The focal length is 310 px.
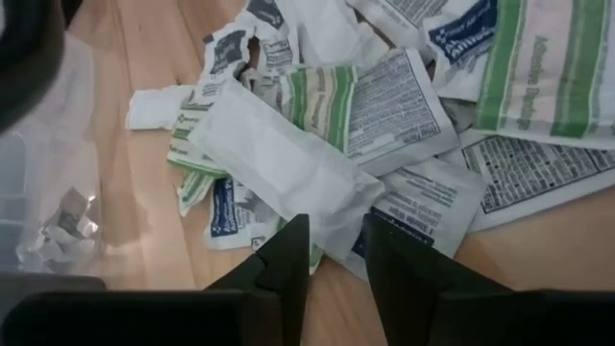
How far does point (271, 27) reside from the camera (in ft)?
0.547

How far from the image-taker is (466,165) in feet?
0.320

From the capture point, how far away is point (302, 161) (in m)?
0.119

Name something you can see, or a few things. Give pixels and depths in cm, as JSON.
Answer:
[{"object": "plain white packet", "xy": [287, 168], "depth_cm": 12.2}]

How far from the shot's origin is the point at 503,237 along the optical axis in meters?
0.091

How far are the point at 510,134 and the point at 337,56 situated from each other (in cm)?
7.4

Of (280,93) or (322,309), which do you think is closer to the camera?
(322,309)

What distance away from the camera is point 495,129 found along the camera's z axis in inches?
3.64

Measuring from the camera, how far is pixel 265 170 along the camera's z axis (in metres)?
0.128

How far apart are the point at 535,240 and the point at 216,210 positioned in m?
0.137

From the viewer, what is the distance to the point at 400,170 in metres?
0.107

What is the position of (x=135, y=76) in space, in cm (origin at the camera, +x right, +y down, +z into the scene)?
(-15.5, -8.8, 27.4)

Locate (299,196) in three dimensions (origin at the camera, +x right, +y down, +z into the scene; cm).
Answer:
(-0.4, 0.8, 11.7)

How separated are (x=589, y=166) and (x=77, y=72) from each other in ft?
1.376

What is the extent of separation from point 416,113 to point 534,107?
33mm

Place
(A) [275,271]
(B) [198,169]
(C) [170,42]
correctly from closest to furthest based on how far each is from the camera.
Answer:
(A) [275,271]
(B) [198,169]
(C) [170,42]

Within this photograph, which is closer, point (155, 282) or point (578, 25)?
point (578, 25)

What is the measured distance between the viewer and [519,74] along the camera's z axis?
0.300ft
